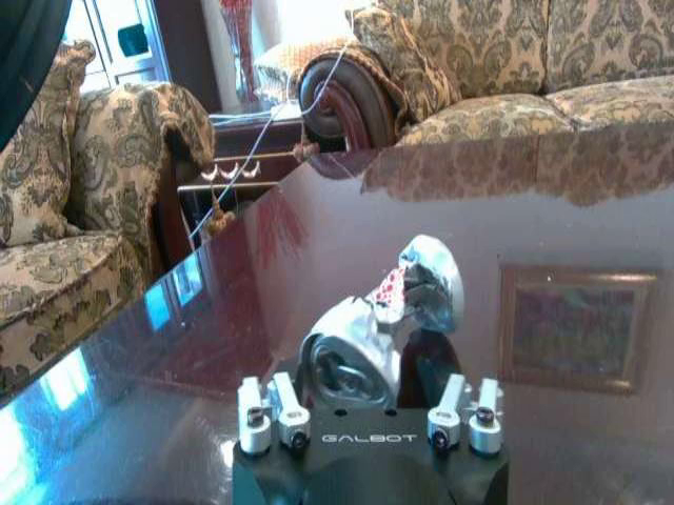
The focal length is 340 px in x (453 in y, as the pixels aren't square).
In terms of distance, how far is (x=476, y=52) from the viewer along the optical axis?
1.412 meters

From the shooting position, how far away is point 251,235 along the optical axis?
0.434 metres

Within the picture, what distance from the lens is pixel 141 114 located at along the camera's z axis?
0.800m

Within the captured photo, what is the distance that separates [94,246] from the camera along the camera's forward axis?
703 mm

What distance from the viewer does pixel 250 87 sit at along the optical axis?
6.541 ft

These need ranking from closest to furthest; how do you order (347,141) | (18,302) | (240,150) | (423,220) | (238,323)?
(238,323) < (423,220) < (18,302) < (347,141) < (240,150)

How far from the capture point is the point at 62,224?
753 millimetres

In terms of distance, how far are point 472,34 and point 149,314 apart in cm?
150.7

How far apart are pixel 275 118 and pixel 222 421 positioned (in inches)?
48.28

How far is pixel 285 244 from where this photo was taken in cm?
39.9

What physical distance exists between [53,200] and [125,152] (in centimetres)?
16.9

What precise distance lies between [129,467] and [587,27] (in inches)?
66.67

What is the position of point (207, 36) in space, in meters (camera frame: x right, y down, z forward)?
(-0.846, -1.069, 2.170)

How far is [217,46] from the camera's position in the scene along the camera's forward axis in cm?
217.1

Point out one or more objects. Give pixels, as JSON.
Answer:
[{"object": "crumpled silvery-white wrapper", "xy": [374, 337]}]

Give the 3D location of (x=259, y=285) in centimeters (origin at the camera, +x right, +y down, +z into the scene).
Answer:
(-7.8, 1.9, 33.0)

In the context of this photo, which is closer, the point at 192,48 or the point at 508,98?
the point at 508,98

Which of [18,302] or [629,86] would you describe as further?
[629,86]
